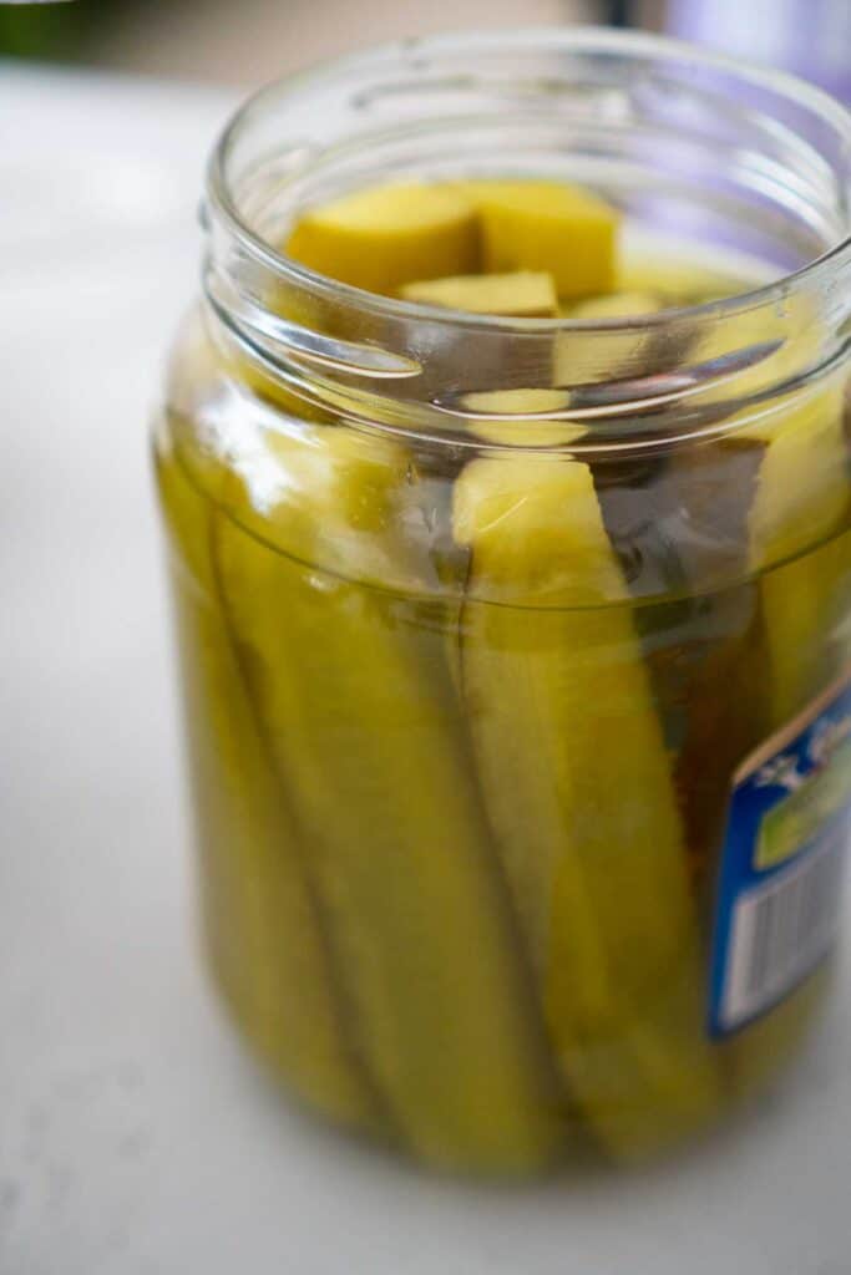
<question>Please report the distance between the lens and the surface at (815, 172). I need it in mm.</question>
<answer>355 mm.</answer>
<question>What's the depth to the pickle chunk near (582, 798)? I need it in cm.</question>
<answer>32.3 cm.</answer>
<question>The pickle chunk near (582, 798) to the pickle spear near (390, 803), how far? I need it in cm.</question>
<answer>2.5 cm.</answer>
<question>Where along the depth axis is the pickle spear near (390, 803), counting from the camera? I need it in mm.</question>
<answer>327 mm.</answer>
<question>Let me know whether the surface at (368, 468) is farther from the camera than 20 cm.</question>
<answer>Yes.</answer>
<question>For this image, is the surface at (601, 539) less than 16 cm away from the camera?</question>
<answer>No.</answer>
